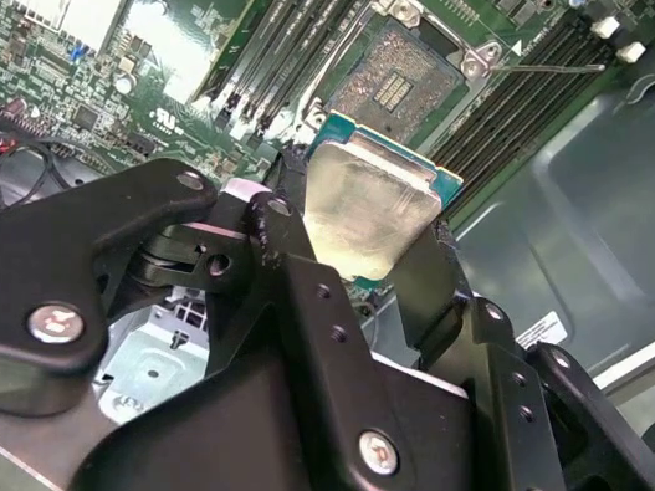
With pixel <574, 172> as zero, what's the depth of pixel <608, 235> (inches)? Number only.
-1.6
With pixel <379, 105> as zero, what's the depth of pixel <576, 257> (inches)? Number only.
-1.6
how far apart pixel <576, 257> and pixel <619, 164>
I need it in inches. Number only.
2.1
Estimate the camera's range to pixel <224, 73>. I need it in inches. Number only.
10.2
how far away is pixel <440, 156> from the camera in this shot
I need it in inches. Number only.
11.2
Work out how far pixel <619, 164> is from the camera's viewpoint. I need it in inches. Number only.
9.2
